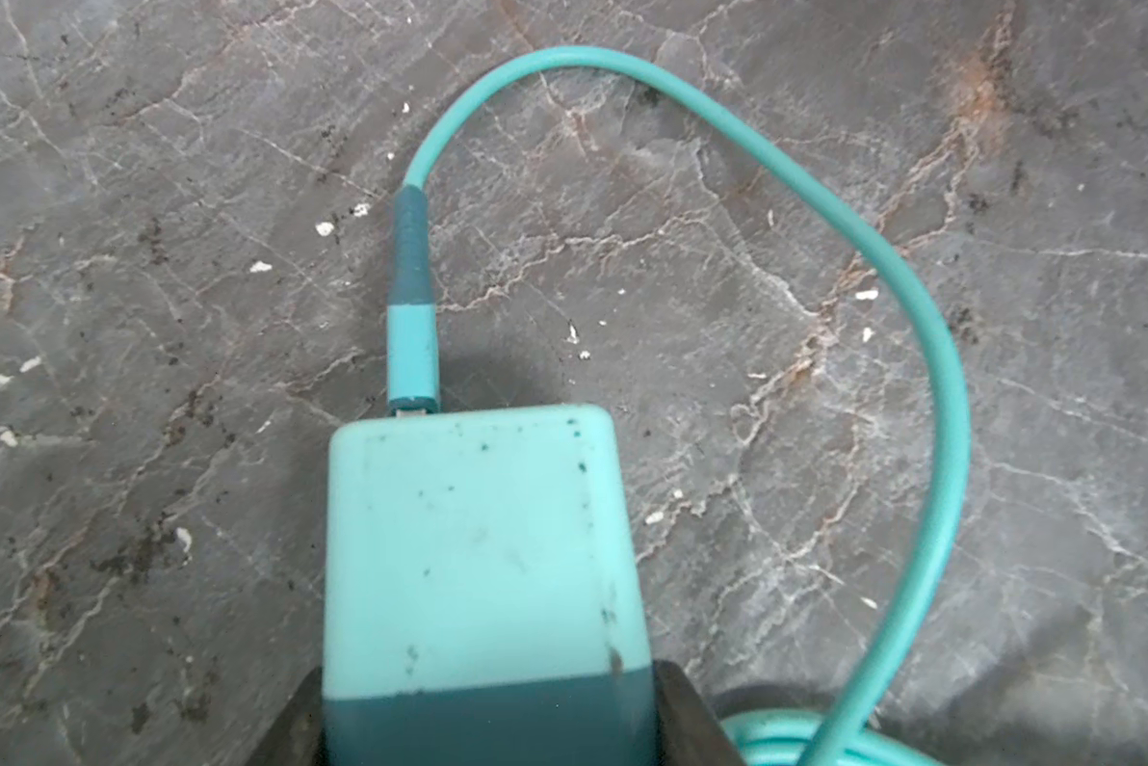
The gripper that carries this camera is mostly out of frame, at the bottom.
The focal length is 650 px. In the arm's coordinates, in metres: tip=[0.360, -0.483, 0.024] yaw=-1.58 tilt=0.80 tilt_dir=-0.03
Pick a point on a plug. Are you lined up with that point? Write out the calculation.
Plug: at (479, 576)
Where the gripper would land if lowered vertically: (492, 716)
Gap right in the picture: about -0.002 m
Gap up in the picture: about 0.018 m
Picture right, in the arm's axes = (cos(yaw), sin(yaw)) = (cos(-1.58), sin(-1.58)) = (-0.009, -1.000)
Picture up, in the arm's axes = (-sin(yaw), cos(yaw)) = (1.000, -0.009)
Move = gap right * picture right + gap up * picture up = -0.002 * (-0.009, -1.000) + 0.018 * (1.000, -0.009) = (0.018, 0.002) m
New position = tip + move = (0.360, -0.483) + (0.018, 0.002) = (0.378, -0.481) m
Length of the move = sqrt(0.018^2 + 0.002^2) = 0.018 m
Lined up (within 0.02 m)? 0.018 < 0.02, so yes
